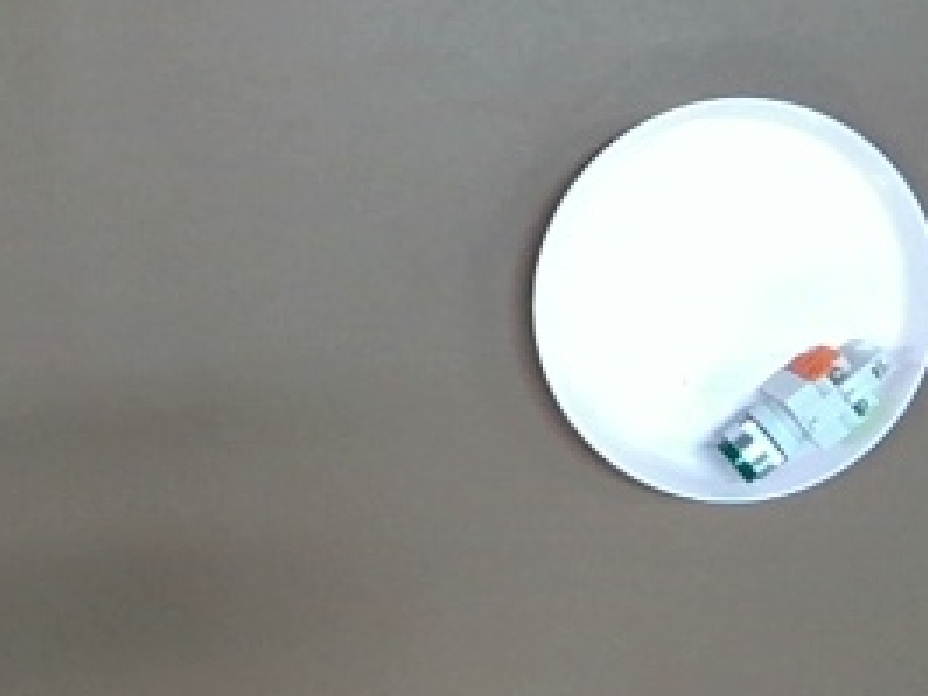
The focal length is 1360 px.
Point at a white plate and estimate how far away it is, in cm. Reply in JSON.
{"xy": [737, 236], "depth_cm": 62.4}
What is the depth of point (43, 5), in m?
0.622
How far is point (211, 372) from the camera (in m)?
0.638
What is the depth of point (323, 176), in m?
0.628
